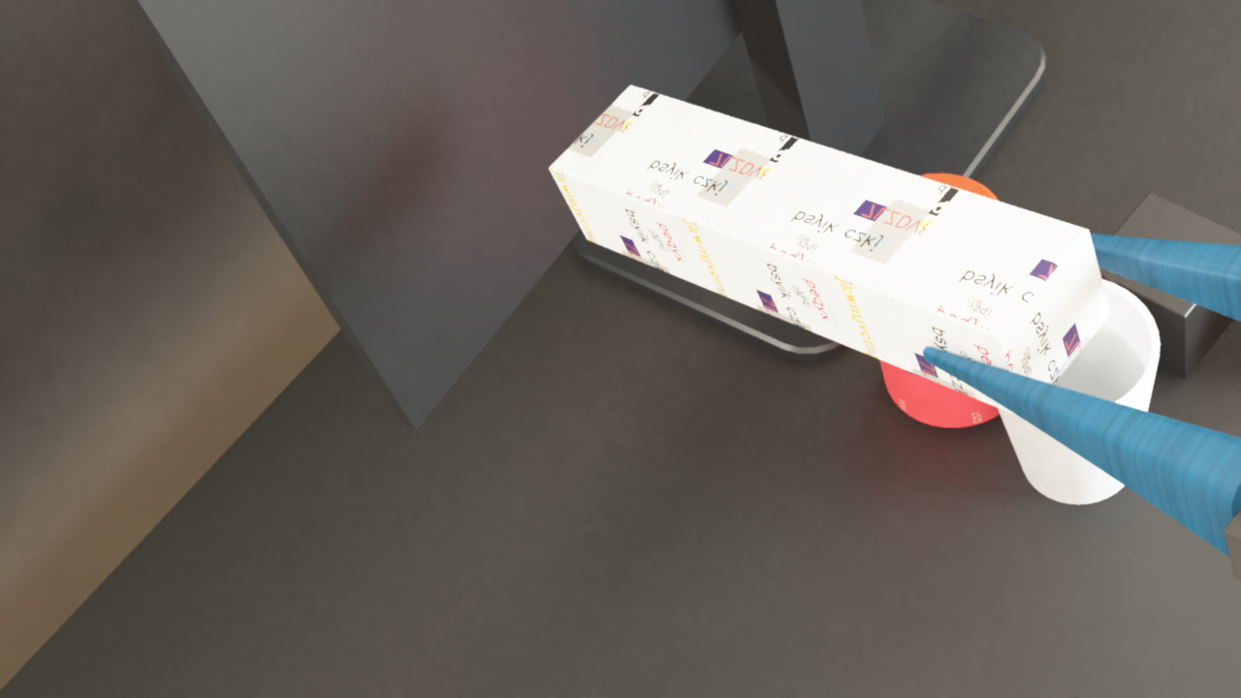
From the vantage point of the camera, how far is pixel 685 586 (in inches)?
31.57

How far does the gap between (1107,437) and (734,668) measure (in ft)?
1.104

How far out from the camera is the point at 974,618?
75.9 centimetres

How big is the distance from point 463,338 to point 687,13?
0.173 m

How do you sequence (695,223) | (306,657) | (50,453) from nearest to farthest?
(695,223) → (306,657) → (50,453)

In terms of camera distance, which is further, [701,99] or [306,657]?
[701,99]

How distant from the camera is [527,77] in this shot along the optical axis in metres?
0.709

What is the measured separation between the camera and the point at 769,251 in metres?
0.548

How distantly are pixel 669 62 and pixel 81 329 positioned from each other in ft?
1.056

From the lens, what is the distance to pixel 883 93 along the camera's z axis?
92.2cm

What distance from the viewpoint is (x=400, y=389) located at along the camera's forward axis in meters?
0.721

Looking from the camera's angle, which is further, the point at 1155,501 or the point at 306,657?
the point at 306,657

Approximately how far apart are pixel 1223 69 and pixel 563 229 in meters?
0.352

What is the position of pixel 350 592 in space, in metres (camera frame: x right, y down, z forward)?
(-0.126, 0.114, 0.844)

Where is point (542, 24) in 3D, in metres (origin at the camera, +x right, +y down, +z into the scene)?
(-0.030, -0.126, 0.703)

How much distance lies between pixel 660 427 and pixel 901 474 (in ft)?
0.385

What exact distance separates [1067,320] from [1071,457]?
0.233 metres

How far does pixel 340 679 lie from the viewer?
82.0cm

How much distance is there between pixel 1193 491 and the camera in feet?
1.461

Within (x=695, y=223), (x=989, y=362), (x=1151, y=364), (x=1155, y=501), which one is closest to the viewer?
(x=1155, y=501)

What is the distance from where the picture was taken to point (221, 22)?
22.56 inches

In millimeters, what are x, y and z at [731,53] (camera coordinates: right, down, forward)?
(59, -157, 964)

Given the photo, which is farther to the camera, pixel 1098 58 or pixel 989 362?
pixel 1098 58
